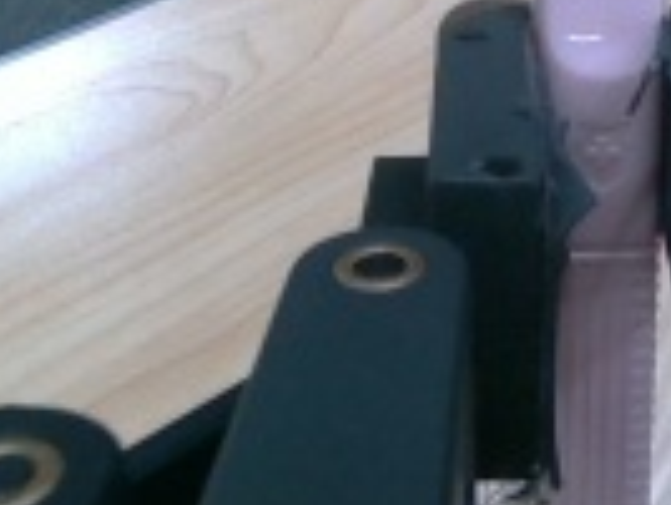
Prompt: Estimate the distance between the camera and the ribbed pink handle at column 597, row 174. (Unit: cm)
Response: 9.5

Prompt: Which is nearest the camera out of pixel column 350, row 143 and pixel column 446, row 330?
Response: pixel column 446, row 330

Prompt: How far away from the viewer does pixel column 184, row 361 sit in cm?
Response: 31.0

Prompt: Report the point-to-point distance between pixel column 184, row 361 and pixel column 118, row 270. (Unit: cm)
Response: 3.6

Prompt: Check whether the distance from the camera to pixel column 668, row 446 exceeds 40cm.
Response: No.

